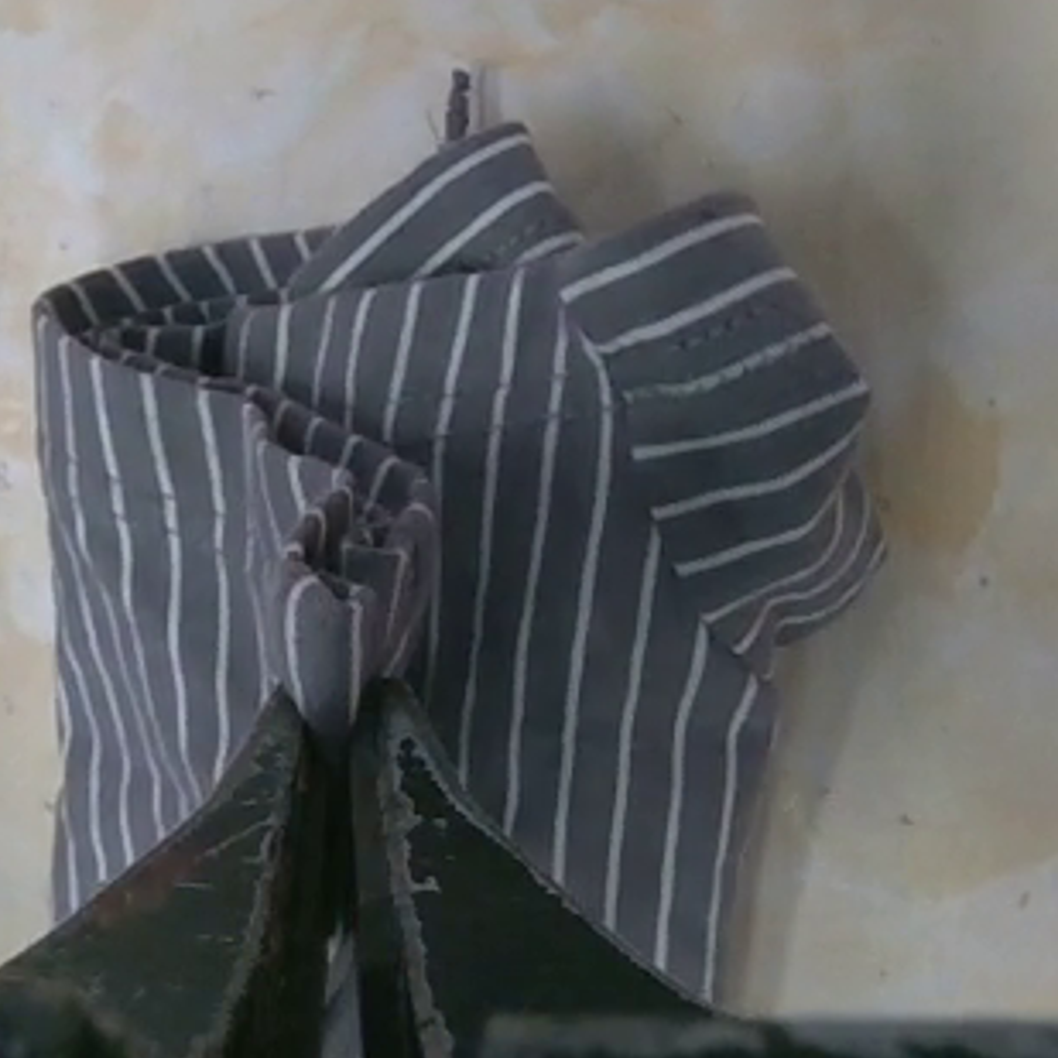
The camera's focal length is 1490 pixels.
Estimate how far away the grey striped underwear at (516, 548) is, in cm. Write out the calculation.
Actual span ≈ 10.2 cm
Edges: (47, 488), (855, 592)
Span in the image = √((855 − 47)² + (592 − 488)²) = 815 px
Distance = focal length × actual span / span in the image = 1490 × 10.2 / 815 = 18.6 cm
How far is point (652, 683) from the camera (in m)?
0.175
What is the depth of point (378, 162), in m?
0.193
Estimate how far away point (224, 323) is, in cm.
18.7
